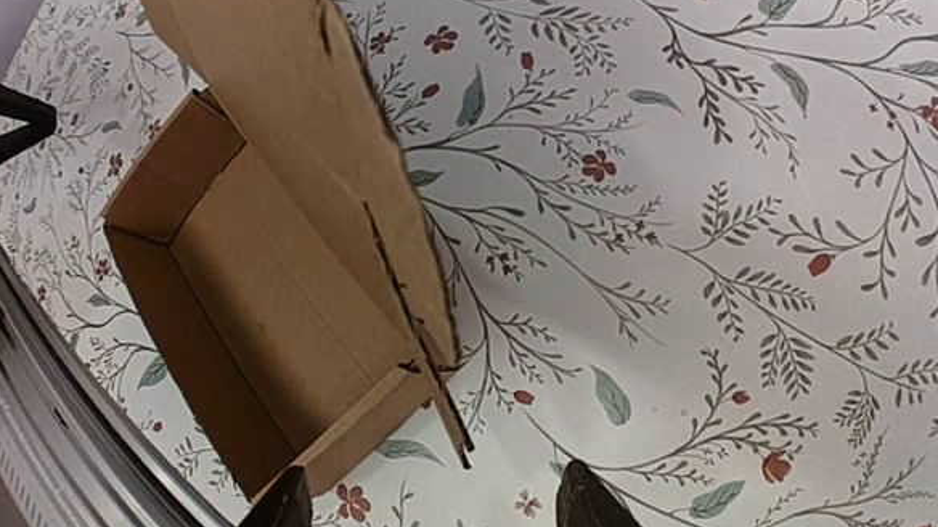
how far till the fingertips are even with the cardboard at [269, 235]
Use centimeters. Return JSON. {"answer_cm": 18.5}
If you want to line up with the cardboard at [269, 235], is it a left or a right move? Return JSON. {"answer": "left"}
